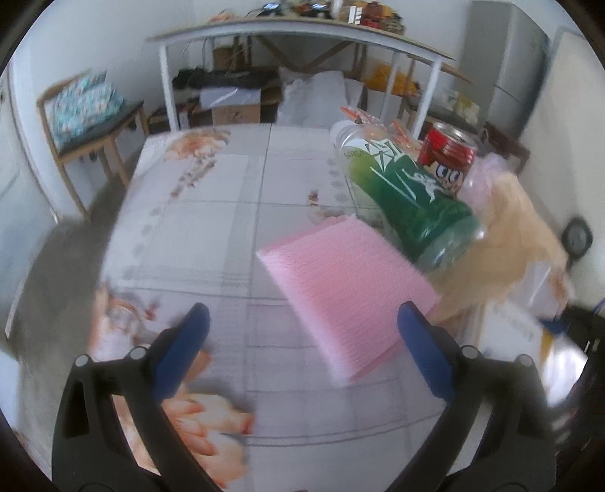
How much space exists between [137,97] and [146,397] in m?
1.846

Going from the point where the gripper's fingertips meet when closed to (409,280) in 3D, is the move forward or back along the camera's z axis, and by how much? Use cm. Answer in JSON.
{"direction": "forward", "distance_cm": 2.2}

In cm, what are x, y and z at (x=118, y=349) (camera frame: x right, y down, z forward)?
(-13.9, 8.2, 11.8)

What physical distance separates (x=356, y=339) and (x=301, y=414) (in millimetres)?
63

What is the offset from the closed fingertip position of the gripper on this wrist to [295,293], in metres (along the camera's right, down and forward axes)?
(-0.005, 0.000, 0.019)

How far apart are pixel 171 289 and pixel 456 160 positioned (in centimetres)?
31.6

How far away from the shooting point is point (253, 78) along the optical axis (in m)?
0.917

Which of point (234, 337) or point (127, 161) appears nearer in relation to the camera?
point (234, 337)

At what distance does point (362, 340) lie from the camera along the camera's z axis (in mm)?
130

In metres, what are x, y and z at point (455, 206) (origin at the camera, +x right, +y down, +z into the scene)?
(0.117, -0.026, 0.149)

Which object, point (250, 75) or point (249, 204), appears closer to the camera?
point (249, 204)

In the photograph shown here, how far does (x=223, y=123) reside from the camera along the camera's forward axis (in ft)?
3.441

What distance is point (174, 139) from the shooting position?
351mm

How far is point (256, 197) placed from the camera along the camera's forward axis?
9.74 inches

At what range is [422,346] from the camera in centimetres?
8.1

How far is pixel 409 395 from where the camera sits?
0.129 metres

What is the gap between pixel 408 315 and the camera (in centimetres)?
10.1

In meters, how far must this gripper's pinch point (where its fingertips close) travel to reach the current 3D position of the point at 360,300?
0.039

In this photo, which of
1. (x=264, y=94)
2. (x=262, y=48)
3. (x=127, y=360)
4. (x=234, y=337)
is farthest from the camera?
(x=262, y=48)

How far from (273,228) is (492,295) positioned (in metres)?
0.207

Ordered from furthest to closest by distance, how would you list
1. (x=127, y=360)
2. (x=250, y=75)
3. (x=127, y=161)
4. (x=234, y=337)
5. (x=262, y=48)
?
(x=262, y=48) → (x=127, y=161) → (x=250, y=75) → (x=234, y=337) → (x=127, y=360)

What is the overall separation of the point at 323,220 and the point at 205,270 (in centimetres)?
12.4

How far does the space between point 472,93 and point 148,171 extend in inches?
96.77

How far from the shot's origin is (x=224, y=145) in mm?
322

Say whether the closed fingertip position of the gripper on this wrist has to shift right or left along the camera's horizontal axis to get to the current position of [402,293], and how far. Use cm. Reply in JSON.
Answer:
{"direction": "right", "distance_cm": 6.8}

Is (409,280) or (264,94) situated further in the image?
(264,94)

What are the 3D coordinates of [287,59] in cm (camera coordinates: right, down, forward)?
(-12.8, -141.4, 141.1)
